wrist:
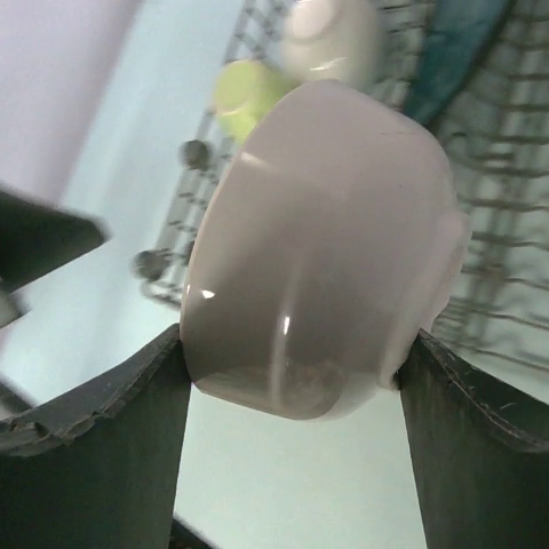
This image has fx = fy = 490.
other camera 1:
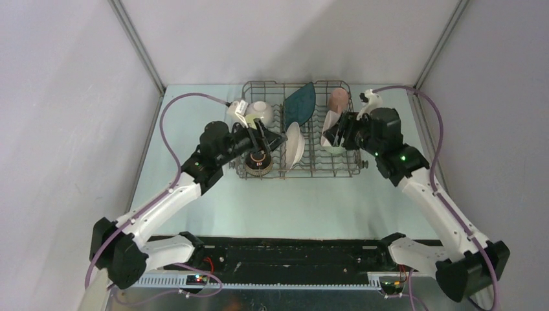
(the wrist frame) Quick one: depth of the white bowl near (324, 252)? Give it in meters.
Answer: 0.115 m.
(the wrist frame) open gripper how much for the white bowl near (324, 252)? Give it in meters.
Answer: 0.066 m.
